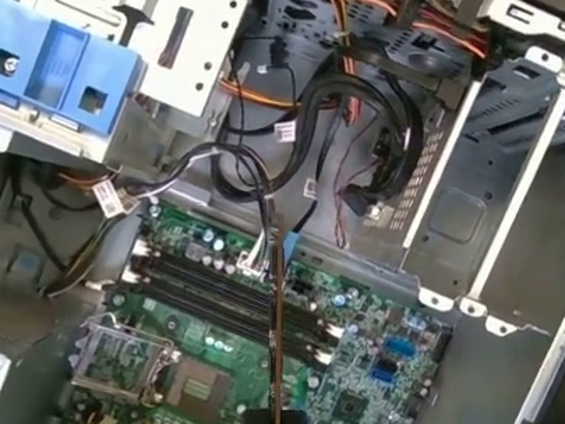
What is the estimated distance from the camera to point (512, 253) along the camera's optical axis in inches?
14.93

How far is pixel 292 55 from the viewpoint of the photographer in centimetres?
40.6

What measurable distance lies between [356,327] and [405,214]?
12.7 cm

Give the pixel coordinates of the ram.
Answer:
(275, 322)

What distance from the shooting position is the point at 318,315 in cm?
40.0

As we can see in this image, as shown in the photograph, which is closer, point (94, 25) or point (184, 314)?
point (94, 25)

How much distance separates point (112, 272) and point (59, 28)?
0.199m

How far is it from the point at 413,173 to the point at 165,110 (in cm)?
15.7

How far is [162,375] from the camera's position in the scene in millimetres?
398

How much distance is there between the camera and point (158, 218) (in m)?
0.400

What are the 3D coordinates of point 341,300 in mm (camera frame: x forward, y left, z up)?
(396, -42, -64)

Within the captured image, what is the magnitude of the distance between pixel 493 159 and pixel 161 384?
11.72 inches

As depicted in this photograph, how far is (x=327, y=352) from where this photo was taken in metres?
0.393

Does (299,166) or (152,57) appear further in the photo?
(299,166)

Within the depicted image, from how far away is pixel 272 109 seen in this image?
0.386 metres

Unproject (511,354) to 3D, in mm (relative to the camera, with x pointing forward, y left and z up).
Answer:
(315, -128, -81)

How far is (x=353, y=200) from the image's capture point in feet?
1.205

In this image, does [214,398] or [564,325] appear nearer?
[564,325]
